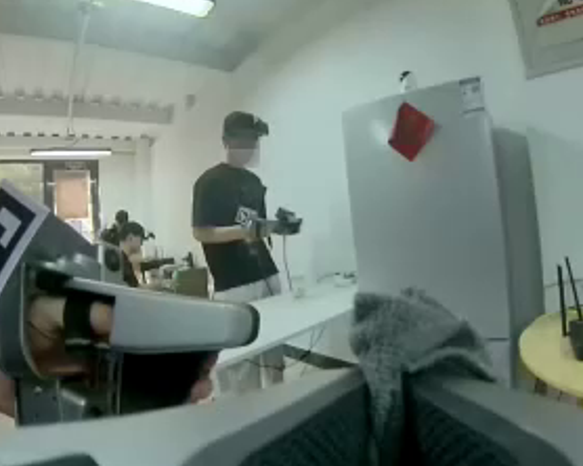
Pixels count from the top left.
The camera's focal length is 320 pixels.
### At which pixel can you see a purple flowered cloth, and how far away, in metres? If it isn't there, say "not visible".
not visible

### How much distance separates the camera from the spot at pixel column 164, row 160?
Roughly 4.85 meters

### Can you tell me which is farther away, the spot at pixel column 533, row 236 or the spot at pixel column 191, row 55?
The spot at pixel column 191, row 55

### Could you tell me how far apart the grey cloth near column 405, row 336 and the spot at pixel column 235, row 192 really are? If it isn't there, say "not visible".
Roughly 1.59 meters

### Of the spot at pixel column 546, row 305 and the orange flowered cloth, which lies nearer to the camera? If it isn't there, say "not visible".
not visible

